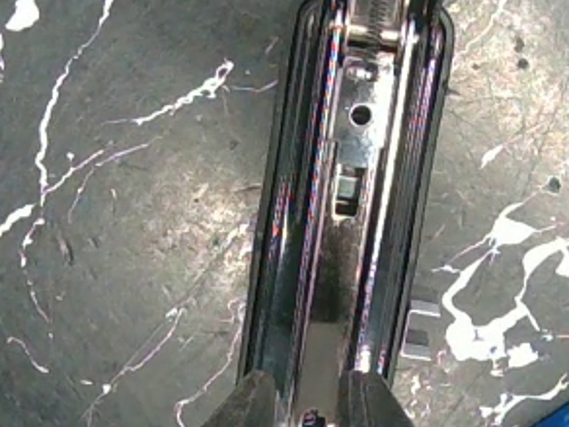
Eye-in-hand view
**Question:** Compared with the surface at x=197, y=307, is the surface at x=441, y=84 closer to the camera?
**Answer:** Yes.

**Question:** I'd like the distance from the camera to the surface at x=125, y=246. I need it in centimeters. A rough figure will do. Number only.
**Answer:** 20

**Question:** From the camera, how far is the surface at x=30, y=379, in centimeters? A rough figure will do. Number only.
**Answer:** 21

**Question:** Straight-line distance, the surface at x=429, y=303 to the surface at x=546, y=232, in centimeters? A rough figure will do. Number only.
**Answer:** 3

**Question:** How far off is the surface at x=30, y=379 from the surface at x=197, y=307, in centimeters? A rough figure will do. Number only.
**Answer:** 5

